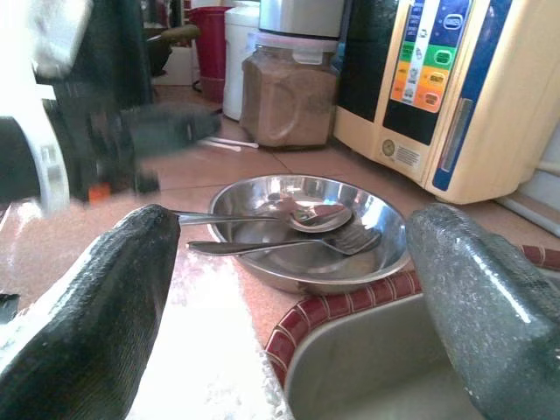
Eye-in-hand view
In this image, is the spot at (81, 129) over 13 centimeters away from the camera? Yep.
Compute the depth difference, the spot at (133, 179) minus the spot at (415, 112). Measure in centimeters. -15.3 centimeters.
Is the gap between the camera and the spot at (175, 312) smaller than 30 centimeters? Yep.
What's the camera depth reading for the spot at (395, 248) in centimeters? 27.1 centimeters.
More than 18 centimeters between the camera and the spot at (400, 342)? Yep.
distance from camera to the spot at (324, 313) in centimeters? 24.6 centimeters.
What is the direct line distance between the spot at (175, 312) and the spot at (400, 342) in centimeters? 21.2 centimeters.
